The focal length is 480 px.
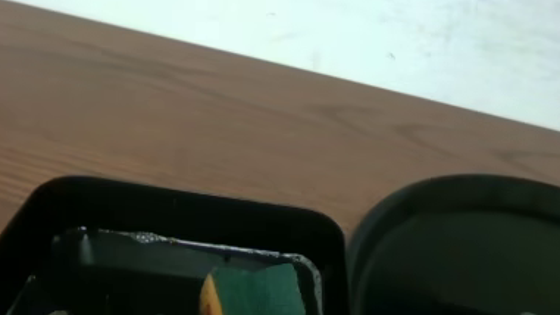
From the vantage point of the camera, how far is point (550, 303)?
0.336 metres

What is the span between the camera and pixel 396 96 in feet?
1.962

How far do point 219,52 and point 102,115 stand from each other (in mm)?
216

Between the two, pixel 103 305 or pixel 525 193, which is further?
pixel 525 193

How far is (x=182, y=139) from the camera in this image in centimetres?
44.2

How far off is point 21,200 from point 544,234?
1.370 feet

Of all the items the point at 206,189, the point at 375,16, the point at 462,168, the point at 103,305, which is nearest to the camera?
the point at 103,305

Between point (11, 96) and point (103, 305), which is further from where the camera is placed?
point (11, 96)

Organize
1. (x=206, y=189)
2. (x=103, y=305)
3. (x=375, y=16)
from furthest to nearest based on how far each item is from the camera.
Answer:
(x=375, y=16) > (x=206, y=189) > (x=103, y=305)

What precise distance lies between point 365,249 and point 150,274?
0.488 ft

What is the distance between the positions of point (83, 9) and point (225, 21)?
0.649ft

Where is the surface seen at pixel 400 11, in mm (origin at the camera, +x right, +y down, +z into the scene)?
(141, -170, 556)

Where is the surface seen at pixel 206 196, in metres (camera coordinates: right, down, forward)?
(-0.047, 0.025, 0.306)

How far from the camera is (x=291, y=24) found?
1.944ft

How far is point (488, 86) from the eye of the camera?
1.898ft

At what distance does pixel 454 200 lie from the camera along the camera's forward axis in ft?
1.348

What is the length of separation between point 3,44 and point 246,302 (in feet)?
1.508

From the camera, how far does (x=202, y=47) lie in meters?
0.626

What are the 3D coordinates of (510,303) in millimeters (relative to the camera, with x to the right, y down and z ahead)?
(164, 104, 330)

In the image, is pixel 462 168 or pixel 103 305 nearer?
pixel 103 305

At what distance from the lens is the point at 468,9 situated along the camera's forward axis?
1.770ft

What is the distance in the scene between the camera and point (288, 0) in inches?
22.79

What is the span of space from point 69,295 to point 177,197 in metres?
0.083
